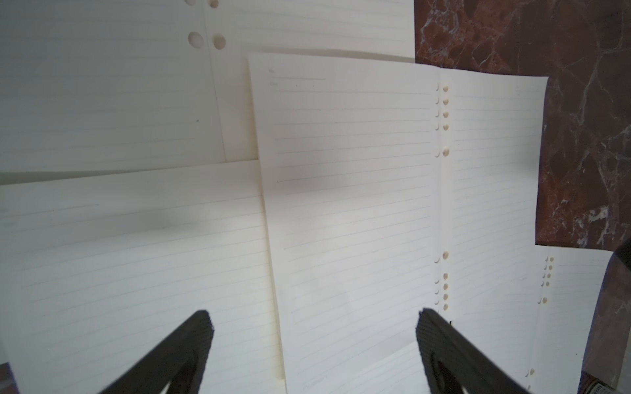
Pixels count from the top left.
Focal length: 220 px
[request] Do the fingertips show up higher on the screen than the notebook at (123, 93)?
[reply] no
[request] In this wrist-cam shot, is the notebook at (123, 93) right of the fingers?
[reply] no
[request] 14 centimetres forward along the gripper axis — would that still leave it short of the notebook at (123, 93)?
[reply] no
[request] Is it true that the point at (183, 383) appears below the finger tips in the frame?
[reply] yes
